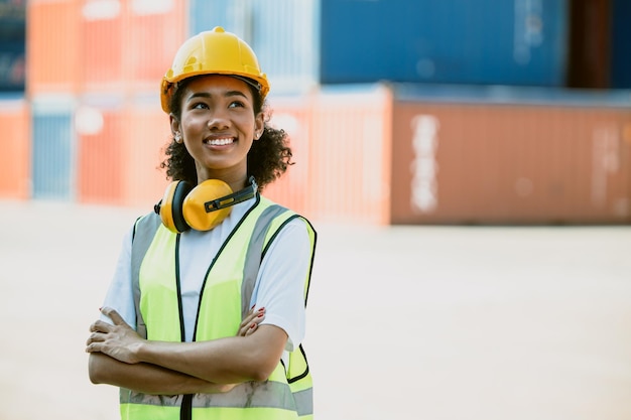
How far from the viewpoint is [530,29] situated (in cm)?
2648

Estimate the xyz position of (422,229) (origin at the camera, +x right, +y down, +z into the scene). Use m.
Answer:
(2.34, 0.42, 23.44)

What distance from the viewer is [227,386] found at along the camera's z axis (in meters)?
2.36

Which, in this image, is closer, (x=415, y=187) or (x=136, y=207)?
(x=415, y=187)

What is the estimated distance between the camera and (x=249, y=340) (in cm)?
231

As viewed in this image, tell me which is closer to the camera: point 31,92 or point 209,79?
point 209,79

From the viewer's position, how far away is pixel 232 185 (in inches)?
104

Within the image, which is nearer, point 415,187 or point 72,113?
point 415,187

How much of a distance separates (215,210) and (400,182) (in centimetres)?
2196

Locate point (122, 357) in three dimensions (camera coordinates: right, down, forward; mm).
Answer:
(-432, 330, 2406)

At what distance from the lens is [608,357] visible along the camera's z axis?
817 centimetres

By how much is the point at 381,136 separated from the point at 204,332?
2161cm

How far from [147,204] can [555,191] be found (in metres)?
10.9

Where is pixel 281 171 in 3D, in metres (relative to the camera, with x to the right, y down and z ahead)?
(-0.09, -0.11, 2.95)

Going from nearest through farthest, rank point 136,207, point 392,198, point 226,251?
point 226,251, point 392,198, point 136,207

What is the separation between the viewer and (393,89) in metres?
23.6

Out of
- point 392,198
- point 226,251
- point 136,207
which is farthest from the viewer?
point 136,207

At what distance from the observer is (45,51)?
32.6m

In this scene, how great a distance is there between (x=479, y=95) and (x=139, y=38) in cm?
950

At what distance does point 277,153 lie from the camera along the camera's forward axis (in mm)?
2850

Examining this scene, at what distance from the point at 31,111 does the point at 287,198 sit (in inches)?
430

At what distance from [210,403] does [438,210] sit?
22534mm

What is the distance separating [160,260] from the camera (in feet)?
8.06
